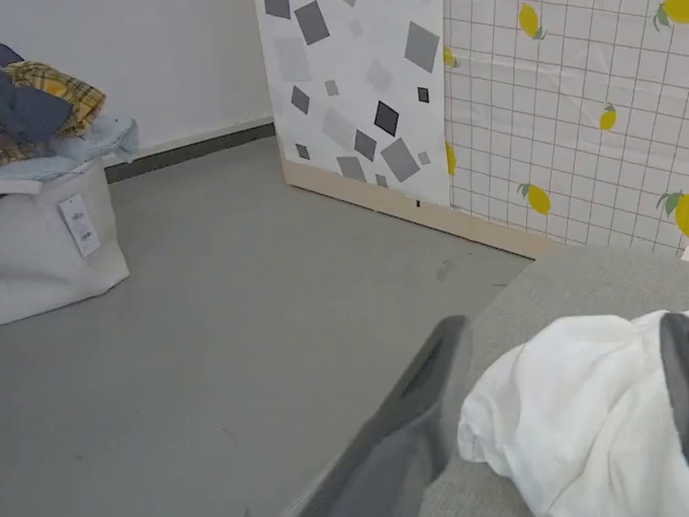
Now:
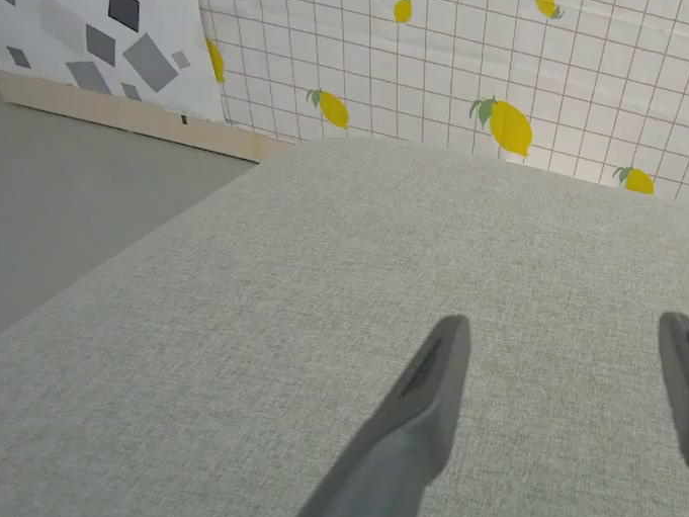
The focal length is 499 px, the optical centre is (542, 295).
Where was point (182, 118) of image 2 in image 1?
[417, 203]
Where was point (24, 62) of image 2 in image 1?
[306, 155]
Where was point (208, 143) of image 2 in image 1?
[433, 222]
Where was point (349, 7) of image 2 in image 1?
[562, 118]
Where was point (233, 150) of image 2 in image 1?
[451, 228]
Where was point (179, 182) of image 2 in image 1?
[410, 254]
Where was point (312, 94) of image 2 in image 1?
[522, 187]
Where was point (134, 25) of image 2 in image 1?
[392, 131]
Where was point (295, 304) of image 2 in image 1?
hidden
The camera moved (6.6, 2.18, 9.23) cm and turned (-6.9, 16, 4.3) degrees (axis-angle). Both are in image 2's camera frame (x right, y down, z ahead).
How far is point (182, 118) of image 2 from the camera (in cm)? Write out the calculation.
In image 1: (417, 203)
Lens distortion: too large to triangulate
Depth ≈ 102.3 cm
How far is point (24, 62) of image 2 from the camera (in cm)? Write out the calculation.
In image 1: (306, 155)
Lens distortion: too large to triangulate
Depth ≈ 99.4 cm
